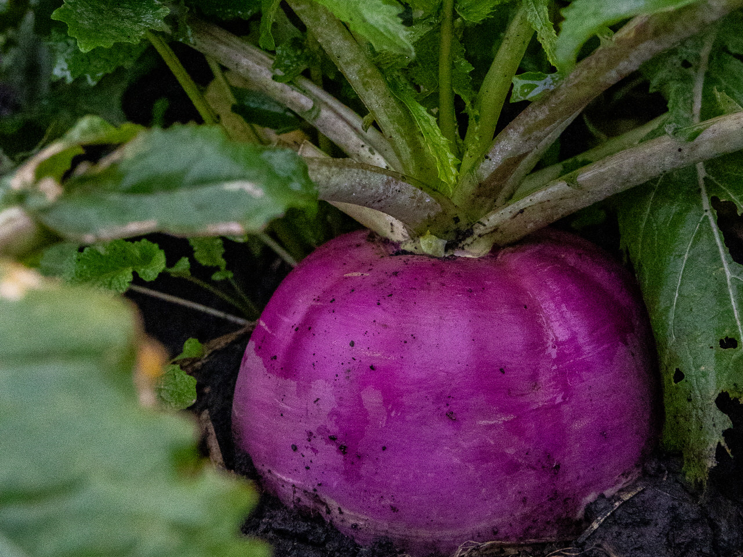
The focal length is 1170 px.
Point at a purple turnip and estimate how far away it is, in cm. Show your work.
Position in the image: (449, 388)
Opposite edges: (233, 406), (651, 378)
Span in the image = √((651 − 233)² + (406 − 378)²) = 419 px
True span ≈ 10.2 cm
Distance from the camera = focal length × true span / span in the image = 1170 × 10.2 / 419 = 28.5 cm
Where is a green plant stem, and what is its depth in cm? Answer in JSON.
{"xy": [621, 65], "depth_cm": 26.7}
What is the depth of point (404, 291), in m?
0.288
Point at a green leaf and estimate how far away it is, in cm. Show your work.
Position in the image: (693, 309)
Opposite edges: (670, 173), (704, 479)
Span in the image = √((704 − 670)² + (479 − 173)²) = 308 px
True span ≈ 7.9 cm
Distance from the camera = focal length × true span / span in the image = 1170 × 7.9 / 308 = 30.0 cm
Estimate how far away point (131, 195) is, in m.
0.220
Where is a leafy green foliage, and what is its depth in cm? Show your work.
Position in the image: (178, 188)
Opposite edges: (27, 206), (306, 173)
Span in the image = √((306 − 27)² + (206 − 173)²) = 281 px
True span ≈ 5.3 cm
Distance from the camera = focal length × true span / span in the image = 1170 × 5.3 / 281 = 22.1 cm
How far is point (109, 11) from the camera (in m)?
0.308
